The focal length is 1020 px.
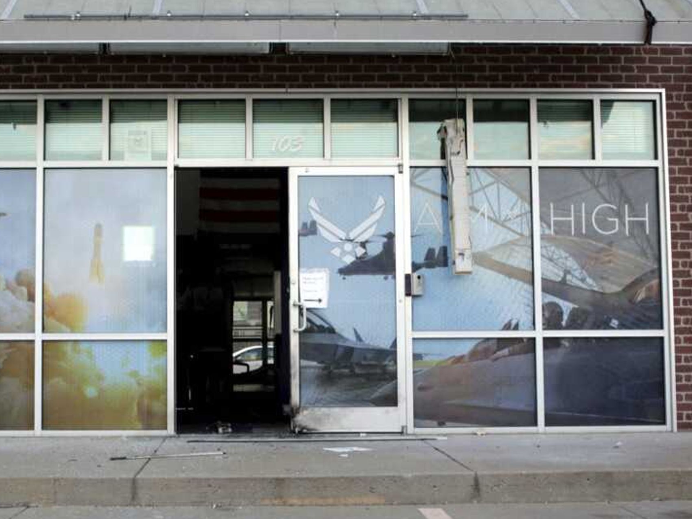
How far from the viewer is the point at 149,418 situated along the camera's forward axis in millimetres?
9674

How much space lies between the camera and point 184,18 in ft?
27.8

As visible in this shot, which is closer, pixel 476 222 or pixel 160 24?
pixel 160 24

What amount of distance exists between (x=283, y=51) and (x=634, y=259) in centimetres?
398

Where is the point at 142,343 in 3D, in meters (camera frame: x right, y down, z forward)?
(-1.96, 0.81, 9.68)

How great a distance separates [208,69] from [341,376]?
325 cm

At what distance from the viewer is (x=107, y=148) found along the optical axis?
32.2 ft

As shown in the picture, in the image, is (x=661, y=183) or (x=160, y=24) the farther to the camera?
(x=661, y=183)

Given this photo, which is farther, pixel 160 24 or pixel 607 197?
pixel 607 197

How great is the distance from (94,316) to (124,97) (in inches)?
84.6

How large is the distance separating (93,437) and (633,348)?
5.27 m

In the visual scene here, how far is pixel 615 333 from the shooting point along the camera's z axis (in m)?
10.2

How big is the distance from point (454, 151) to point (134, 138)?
3.10 metres

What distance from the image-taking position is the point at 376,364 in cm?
990

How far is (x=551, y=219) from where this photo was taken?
10210mm

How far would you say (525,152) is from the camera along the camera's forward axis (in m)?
10.3

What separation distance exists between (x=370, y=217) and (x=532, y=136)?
1.79 m

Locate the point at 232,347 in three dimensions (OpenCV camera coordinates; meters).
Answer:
(-1.82, 1.40, 16.12)

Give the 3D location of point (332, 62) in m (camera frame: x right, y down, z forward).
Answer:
(-0.15, -1.92, 10.02)

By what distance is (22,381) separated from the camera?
9550 mm

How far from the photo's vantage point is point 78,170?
9.78 m
